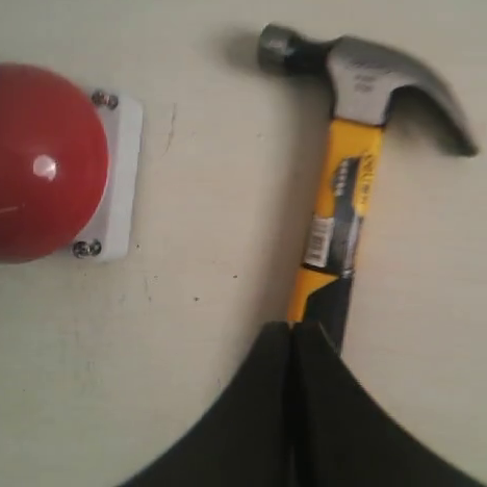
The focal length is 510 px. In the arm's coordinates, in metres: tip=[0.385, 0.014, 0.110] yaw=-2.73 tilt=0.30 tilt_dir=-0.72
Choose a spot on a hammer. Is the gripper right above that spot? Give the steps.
Hammer: at (364, 73)
Going straight down, the gripper lands at: (316, 273)
Gap right in the image ≈ 0.018 m
Gap up in the image ≈ 0.089 m
Image right, in the arm's axes = (cos(yaw), sin(yaw)) = (cos(-2.73), sin(-2.73)) = (-0.916, -0.400)
Image up, in the arm's axes = (-sin(yaw), cos(yaw)) = (0.400, -0.916)
Move = gap right × image right + gap up × image up = 0.018 × (-0.916, -0.400) + 0.089 × (0.400, -0.916) = (0.019, -0.089) m
Target = tip + move = (0.385, 0.014) + (0.019, -0.089) = (0.404, -0.075) m
Length of the move = √(0.019² + (-0.089)²) = 0.091 m
Lined up (within 0.02 m)? 0.091 ≥ 0.02, so no
